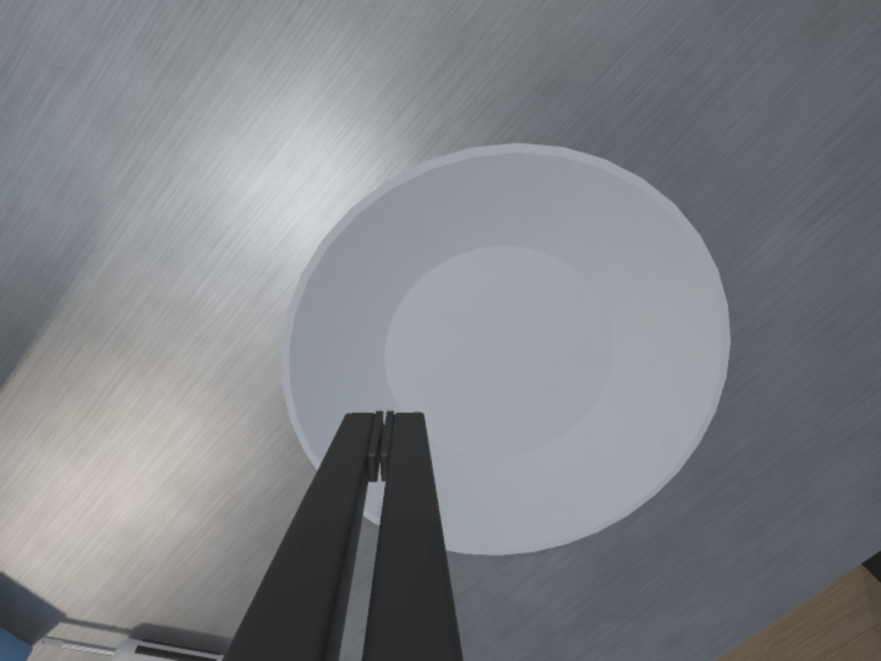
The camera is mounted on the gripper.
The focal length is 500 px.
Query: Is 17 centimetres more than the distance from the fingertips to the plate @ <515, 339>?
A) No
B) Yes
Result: B
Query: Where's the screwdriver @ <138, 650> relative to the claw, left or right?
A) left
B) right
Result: A
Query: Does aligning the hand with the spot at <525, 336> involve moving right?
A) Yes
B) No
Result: A
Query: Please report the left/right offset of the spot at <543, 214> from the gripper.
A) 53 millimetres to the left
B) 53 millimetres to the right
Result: B
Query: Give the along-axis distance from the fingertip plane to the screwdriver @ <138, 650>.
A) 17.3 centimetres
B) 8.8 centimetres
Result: B
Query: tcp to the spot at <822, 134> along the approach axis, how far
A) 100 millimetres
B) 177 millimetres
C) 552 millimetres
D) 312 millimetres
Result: A
